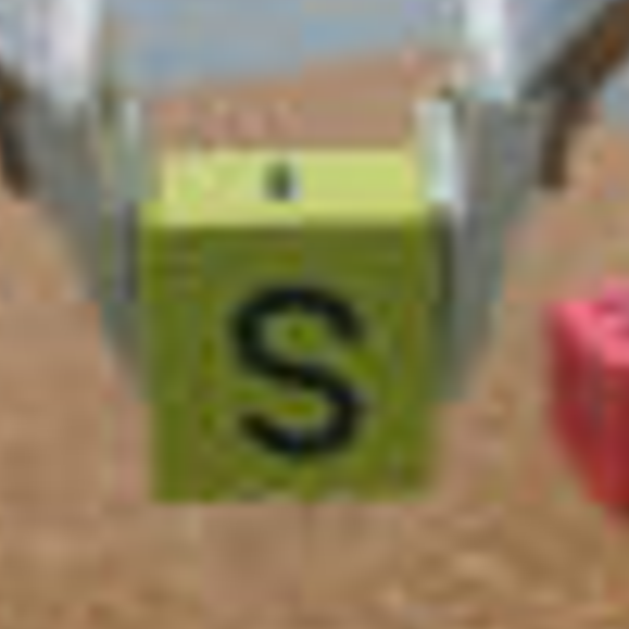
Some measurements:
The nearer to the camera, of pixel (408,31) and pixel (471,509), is pixel (471,509).
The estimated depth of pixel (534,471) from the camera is 28.1 centimeters.
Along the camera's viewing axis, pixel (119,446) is 30.7 centimeters out.
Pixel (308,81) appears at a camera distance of 56.4 centimeters.
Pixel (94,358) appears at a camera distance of 34.9 centimeters.
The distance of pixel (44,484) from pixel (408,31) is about 67.0 centimeters.
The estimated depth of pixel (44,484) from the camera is 29.5 centimeters.
